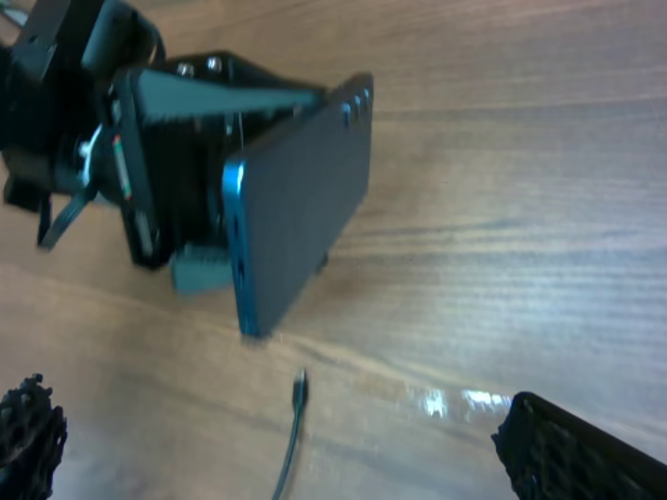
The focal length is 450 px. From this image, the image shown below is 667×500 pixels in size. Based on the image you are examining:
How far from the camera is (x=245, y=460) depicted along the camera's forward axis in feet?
1.233

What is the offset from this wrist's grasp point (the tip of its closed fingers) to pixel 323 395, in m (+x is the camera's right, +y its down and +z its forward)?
(0.000, 0.083, 0.272)

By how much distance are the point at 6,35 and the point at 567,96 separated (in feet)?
2.767

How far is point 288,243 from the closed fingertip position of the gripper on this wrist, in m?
0.089

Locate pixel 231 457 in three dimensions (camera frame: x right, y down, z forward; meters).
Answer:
(-0.088, 0.179, 0.381)

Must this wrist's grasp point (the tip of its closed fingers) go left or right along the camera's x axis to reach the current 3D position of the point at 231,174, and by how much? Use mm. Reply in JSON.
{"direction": "left", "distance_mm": 21}

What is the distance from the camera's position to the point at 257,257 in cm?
15.2

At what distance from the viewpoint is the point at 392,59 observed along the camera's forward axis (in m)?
0.417

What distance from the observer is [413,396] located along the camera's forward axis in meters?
0.343

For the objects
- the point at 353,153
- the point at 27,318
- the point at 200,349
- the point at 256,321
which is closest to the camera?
the point at 256,321

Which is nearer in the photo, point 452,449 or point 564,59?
point 452,449

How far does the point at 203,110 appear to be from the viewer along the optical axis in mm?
186

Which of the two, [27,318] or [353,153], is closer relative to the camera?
[353,153]

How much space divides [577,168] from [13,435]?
0.365m

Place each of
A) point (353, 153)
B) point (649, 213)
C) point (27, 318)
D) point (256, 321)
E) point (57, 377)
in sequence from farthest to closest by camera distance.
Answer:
1. point (27, 318)
2. point (57, 377)
3. point (649, 213)
4. point (353, 153)
5. point (256, 321)

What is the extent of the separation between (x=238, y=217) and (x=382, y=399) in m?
0.254

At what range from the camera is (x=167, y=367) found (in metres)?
0.425

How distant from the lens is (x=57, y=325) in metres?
0.494

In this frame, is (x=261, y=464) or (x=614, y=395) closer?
(x=614, y=395)

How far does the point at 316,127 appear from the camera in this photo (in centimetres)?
17.9

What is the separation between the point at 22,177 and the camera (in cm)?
25.2

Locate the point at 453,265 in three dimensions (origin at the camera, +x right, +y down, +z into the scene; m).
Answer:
(0.091, 0.012, 0.355)

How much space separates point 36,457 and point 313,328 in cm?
30.8

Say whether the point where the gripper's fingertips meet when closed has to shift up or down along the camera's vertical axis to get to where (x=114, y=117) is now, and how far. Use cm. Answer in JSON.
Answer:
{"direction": "up", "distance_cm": 9.6}

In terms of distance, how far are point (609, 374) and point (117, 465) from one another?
42.3 cm

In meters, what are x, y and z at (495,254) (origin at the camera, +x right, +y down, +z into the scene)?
(0.119, 0.004, 0.346)

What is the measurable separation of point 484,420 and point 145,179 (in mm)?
271
